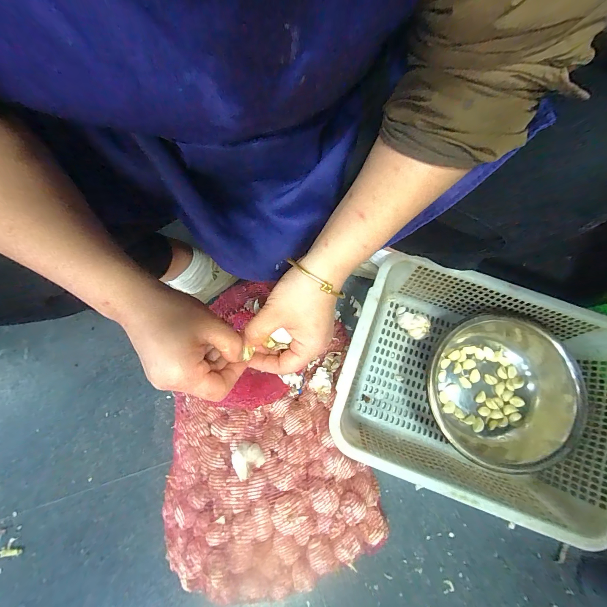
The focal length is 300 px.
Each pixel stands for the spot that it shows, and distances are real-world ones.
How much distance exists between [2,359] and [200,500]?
21.29 inches

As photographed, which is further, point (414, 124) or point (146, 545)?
point (146, 545)

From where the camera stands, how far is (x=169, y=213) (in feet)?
1.34

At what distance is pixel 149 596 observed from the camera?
21.99 inches

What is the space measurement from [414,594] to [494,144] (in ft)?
2.43

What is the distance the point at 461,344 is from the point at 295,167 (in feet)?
1.73

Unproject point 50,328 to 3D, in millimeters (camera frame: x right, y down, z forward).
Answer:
(-555, 55, 660)

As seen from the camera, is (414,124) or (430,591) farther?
(430,591)

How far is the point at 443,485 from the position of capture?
0.48m

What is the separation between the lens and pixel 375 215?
0.846ft

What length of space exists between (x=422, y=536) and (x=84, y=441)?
0.70 m

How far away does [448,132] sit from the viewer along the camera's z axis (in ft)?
0.75

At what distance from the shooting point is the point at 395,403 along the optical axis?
2.091ft

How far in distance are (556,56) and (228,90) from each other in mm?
212

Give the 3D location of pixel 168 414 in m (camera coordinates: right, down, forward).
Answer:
(-0.283, 0.233, 0.631)

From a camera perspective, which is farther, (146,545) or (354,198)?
(146,545)

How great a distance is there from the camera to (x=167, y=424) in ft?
2.06

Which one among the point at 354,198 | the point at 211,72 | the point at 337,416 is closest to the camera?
the point at 211,72

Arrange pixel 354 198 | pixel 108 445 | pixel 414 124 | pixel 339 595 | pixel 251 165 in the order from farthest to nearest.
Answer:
pixel 108 445 → pixel 339 595 → pixel 251 165 → pixel 354 198 → pixel 414 124

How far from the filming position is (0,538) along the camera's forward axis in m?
0.58

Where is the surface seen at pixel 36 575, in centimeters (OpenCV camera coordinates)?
(-49.9, 50.7, 56.2)

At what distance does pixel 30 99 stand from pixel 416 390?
68.5cm

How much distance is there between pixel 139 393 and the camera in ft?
2.12
